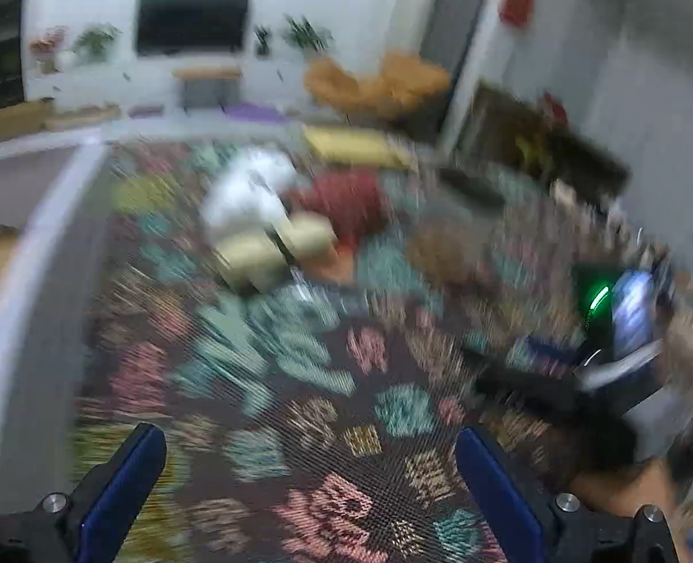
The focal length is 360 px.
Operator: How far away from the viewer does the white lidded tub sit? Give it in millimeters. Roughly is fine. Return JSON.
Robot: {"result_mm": null}
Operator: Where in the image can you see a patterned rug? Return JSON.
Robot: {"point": [333, 448]}
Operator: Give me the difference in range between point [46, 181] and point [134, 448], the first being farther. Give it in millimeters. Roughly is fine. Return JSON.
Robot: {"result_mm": 188}
